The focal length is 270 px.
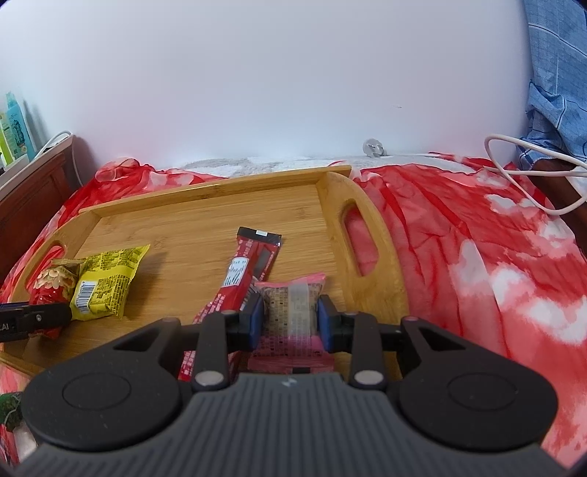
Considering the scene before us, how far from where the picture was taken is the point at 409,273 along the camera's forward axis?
0.644 feet

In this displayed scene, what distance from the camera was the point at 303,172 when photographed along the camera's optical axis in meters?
0.304

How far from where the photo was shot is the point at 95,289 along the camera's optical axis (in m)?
0.183

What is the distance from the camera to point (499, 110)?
355mm

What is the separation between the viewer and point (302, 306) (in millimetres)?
132

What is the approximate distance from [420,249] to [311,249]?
0.311 feet

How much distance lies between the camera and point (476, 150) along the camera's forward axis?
414 mm

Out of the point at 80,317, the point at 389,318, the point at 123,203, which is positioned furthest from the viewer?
the point at 123,203

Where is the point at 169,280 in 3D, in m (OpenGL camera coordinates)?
(-0.102, -0.039, -0.213)

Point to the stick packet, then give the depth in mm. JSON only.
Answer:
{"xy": [250, 268], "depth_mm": 190}

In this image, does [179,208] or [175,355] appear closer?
[175,355]

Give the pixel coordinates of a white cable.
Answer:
(514, 173)

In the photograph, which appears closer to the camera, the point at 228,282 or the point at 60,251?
the point at 228,282

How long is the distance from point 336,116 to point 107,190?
1.479 feet

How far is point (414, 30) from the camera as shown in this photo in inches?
12.23

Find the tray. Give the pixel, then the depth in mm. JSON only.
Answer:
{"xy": [206, 191], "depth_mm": 309}

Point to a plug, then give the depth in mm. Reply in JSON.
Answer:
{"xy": [372, 147], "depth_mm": 427}

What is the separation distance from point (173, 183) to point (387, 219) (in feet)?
0.917

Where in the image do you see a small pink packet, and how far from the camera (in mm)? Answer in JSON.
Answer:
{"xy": [294, 297], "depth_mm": 135}

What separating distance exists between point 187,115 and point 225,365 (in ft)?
1.631

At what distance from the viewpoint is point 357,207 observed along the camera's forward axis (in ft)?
0.729

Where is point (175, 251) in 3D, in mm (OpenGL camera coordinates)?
(-108, -17, -242)
